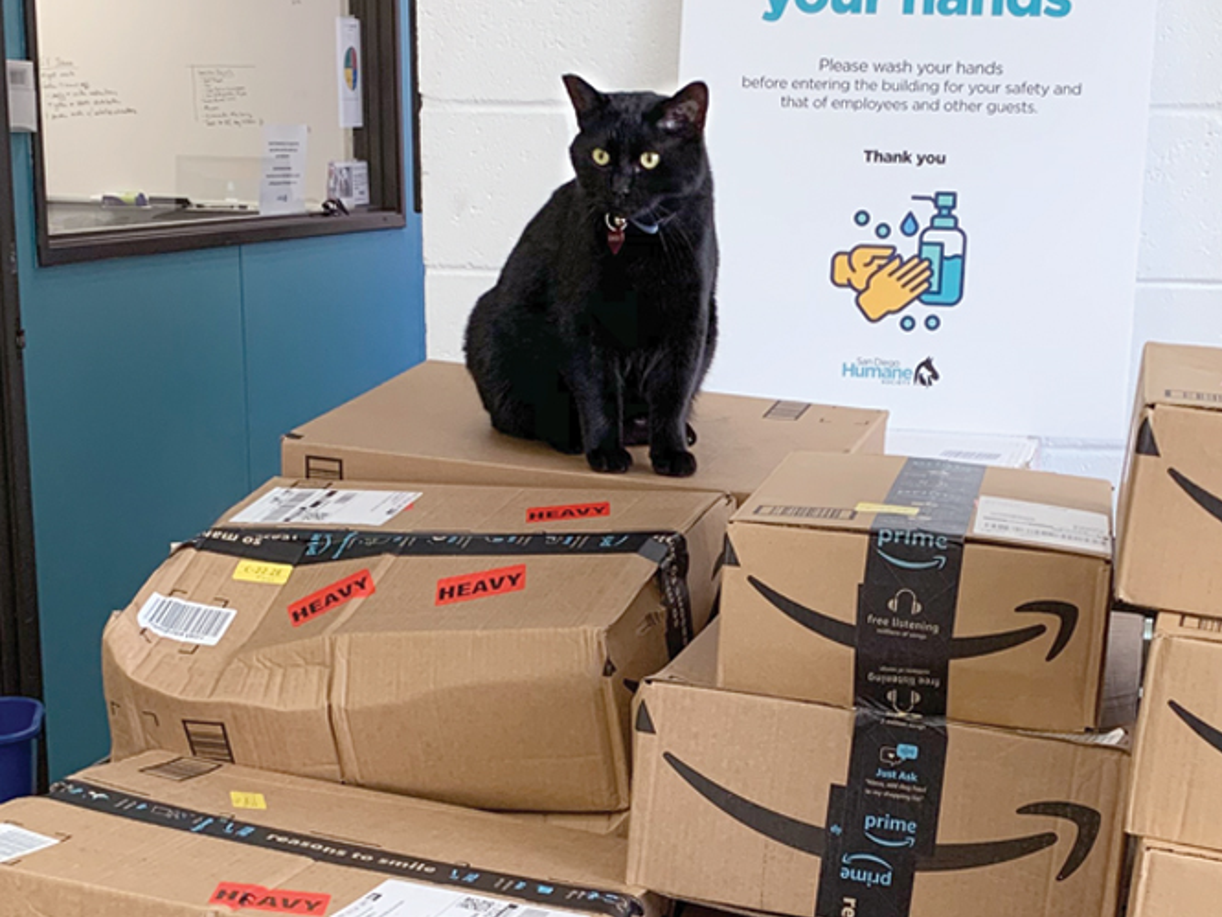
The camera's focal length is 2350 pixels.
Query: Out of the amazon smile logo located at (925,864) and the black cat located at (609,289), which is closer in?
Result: The amazon smile logo.
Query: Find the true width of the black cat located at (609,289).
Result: Approx. 0.18m.
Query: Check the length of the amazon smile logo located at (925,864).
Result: Approx. 0.30m.
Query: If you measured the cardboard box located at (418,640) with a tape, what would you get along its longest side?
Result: Approx. 0.47m.
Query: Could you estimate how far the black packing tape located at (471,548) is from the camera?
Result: Approx. 1.84m.
